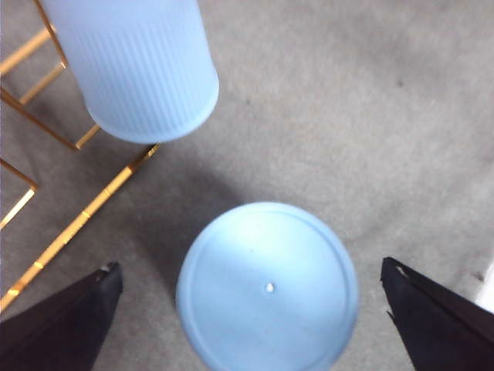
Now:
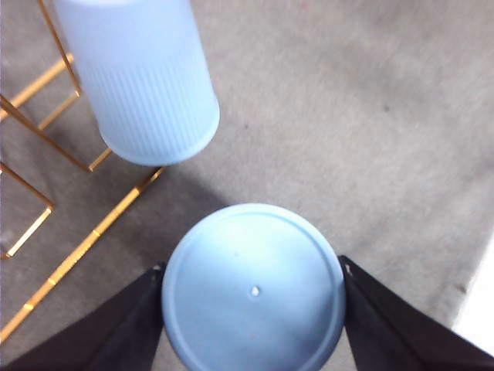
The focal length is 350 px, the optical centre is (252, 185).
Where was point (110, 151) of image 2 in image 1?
[99, 128]
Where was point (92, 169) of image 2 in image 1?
[79, 147]
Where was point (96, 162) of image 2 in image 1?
[83, 139]
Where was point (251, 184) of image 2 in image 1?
[253, 164]
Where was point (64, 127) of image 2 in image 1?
[49, 102]
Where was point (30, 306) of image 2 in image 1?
[15, 292]
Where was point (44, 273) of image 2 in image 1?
[28, 259]
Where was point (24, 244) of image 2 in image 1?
[6, 228]
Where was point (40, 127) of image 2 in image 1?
[22, 101]
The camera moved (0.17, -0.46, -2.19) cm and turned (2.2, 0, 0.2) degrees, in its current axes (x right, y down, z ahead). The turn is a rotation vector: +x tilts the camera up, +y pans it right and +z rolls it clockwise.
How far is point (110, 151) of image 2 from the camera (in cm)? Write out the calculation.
Match in image 1: (99, 128)
Lens distortion: small
Corrected for the turn = (99, 128) rotated by (-2.2, 0, -0.2) degrees = (100, 142)
Shift in x = 100 - 110 = -10 px
Pixels from centre = 100 - 252 = -152 px
Depth = (focal length × move right - pixels from centre × move ahead) / shift = (350 × 0.17 - (-152) × (-2.19)) / (-10) = (59.5 - 332.88) / (-10) = -273.38 / (-10) = 27.3 cm
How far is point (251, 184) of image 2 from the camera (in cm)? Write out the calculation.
Match in image 1: (253, 164)
Lens distortion: small
Corrected for the turn = (253, 164) rotated by (-2.2, 0, -0.2) degrees = (253, 177)
Shift in y = 177 - 184 = -7 px, too small to triangulate
Estimated depth ≈ 28.3 cm
